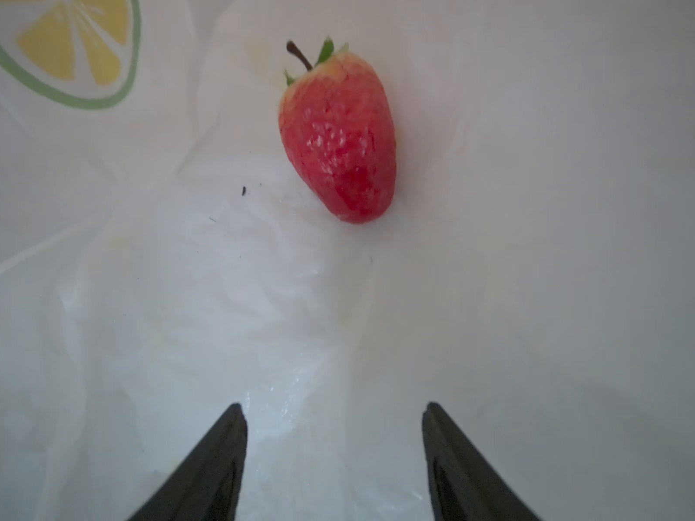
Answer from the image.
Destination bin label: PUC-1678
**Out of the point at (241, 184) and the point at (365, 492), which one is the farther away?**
point at (241, 184)

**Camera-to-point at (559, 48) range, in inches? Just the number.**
5.4

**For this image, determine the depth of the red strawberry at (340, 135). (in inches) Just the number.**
5.0

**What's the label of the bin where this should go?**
It's PUC-1678.

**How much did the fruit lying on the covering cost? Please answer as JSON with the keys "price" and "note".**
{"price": null, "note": "The price can't be told from the photo."}

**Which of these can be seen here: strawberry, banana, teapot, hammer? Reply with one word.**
Strawberry

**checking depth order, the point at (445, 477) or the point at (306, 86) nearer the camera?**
point at (445, 477)

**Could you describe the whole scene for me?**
A red strawberry with a bit of green at its top lies on a pale, slightly wrinkled, shiny covering. Part of a printed citrus slice shows in the upper left corner, and a few tiny dark specks are scattered nearby. Two dark gripper fingers reach in from the bottom edge.

